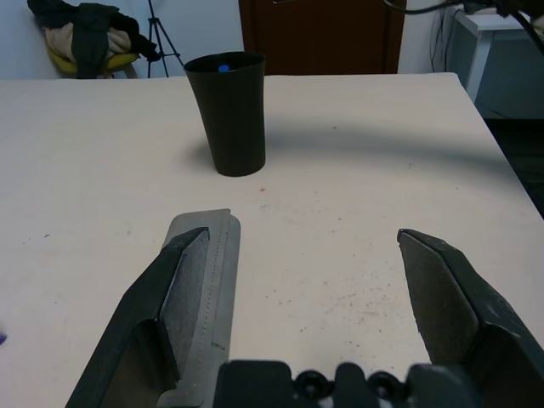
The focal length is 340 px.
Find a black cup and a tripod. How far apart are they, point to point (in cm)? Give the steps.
Black cup: pixel (227, 81), depth ≈ 29.9 cm
Tripod: pixel (155, 25), depth ≈ 210.9 cm
Offset in the image plane ≈ 125.0 cm
Depth offset = 210.9 - 29.9 = 181.0 cm
Distance = sqrt(offset in the image plane^2 + depth offset^2) = sqrt(125.0^2 + 181.0^2) = 220.0 cm
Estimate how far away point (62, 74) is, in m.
1.617
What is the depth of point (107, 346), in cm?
6.7
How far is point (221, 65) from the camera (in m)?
0.359
